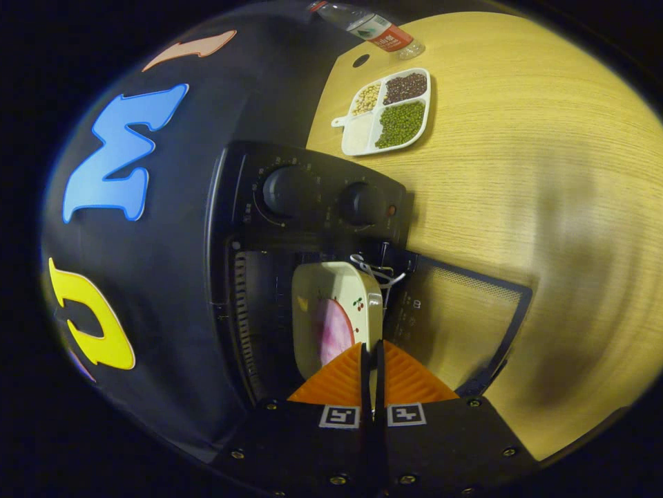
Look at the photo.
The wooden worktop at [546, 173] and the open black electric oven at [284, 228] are 21.4 cm apart.
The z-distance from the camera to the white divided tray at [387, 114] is 23.4 cm.
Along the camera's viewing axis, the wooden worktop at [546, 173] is 10.4 cm out.
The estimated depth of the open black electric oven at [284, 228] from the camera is 14.8 cm.
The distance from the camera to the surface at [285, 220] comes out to 14.6 cm.
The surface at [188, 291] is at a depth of 40.0 cm.
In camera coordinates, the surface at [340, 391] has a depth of 8.2 cm.
